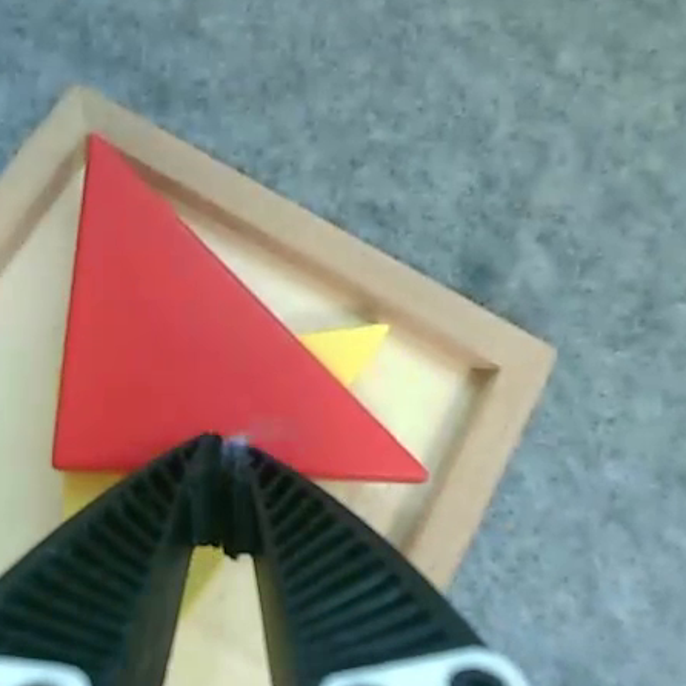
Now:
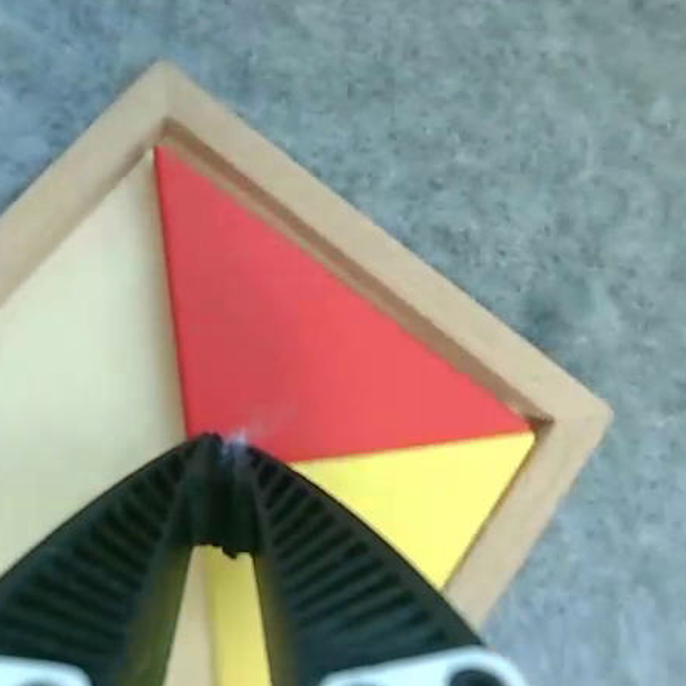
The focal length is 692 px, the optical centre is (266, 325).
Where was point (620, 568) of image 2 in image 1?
[588, 508]
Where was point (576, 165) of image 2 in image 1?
[491, 125]
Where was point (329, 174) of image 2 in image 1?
[253, 168]
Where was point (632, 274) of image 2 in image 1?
[563, 221]
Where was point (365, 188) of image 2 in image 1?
[289, 176]
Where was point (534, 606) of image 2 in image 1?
[506, 558]
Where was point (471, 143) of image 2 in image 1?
[386, 119]
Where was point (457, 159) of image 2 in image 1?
[374, 136]
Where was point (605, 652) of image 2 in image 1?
[584, 590]
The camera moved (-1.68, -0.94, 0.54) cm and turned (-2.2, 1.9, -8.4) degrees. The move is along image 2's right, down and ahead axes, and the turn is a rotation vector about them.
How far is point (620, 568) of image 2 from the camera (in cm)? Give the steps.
Match in image 1: (588, 508)
Lens distortion: small
Corrected for the turn = (588, 508) rotated by (2.2, -1.9, 8.4) degrees = (530, 520)
Shift in x = 530 - 620 = -90 px
Pixels from centre = 530 - 266 = 264 px
Depth = (focal length · move right - pixels from centre · move ahead) / shift = (692 · (-1.68) - 264 · 0.54) / (-90) = (-1162.56 - 142.56) / (-90) = -1305.12 / (-90) = 14.5 cm
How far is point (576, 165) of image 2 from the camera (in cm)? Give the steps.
Match in image 1: (491, 125)
Lens distortion: small
Corrected for the turn = (491, 125) rotated by (2.2, -1.9, 8.4) degrees = (497, 132)
Shift in x = 497 - 576 = -79 px
Pixels from centre = 497 - 266 = 231 px
Depth = (focal length · move right - pixels from centre · move ahead) / shift = (692 · (-1.68) - 231 · 0.54) / (-79) = (-1162.56 - 124.74) / (-79) = -1287.3 / (-79) = 16.3 cm
